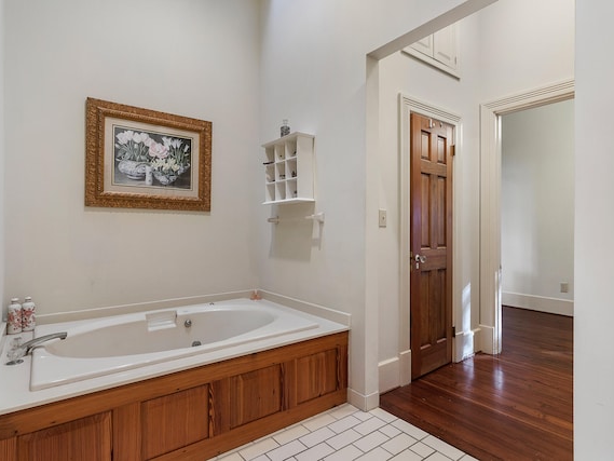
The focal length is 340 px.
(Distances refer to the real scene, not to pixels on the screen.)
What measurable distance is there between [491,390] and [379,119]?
2.05 m

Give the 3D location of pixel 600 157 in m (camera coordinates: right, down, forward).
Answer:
(1.09, -0.27, 1.27)

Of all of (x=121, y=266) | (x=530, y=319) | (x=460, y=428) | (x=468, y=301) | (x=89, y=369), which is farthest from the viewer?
(x=530, y=319)

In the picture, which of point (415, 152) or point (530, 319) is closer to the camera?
point (415, 152)

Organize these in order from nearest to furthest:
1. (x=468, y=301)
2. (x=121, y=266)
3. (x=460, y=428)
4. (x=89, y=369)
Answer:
(x=89, y=369), (x=460, y=428), (x=121, y=266), (x=468, y=301)

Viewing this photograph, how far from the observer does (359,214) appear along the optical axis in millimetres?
2160

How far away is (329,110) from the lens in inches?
93.9

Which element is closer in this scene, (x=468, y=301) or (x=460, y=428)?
(x=460, y=428)

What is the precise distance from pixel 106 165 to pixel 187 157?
0.60 meters

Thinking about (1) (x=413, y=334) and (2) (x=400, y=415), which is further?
(1) (x=413, y=334)

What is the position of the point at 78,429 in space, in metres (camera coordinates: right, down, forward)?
(-0.93, 0.81, 1.35)

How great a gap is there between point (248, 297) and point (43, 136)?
195 cm

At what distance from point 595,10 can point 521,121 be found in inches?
164

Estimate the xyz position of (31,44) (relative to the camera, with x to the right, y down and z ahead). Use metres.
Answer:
(-1.79, -1.20, 2.15)

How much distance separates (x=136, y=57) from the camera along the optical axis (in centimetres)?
254

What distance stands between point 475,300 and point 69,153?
3502 mm

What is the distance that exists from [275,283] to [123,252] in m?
1.22

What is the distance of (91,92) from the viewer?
2354 millimetres

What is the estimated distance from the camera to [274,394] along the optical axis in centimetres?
192

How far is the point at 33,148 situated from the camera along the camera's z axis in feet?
7.10

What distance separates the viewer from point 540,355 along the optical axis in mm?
3028

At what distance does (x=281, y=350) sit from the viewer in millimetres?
1949

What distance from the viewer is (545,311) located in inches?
180
